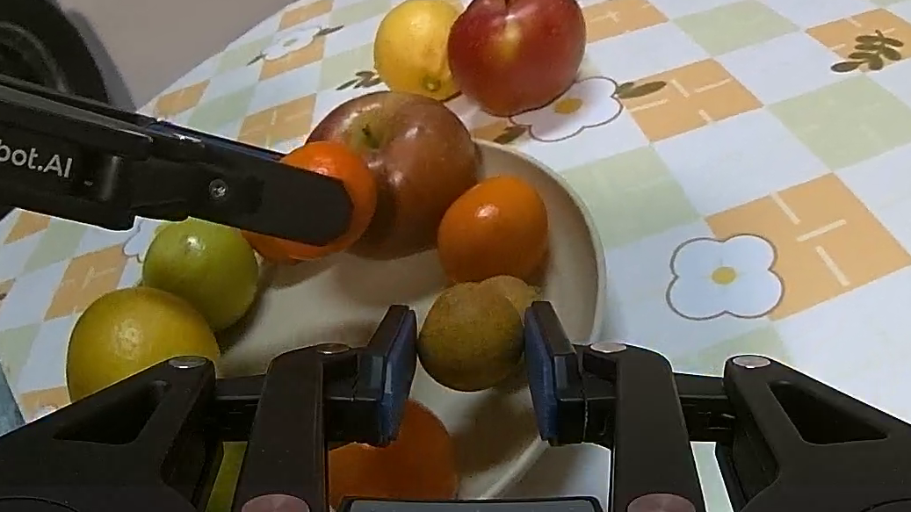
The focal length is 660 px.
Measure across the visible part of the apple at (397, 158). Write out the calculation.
Actual size ~ 6.2 cm
Endpoints: (372, 92), (432, 246)
Apparent size = sqrt((432 - 372)**2 + (246 - 92)**2) = 165 px
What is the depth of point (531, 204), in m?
0.213
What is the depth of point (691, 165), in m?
0.255
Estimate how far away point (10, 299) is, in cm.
33.7
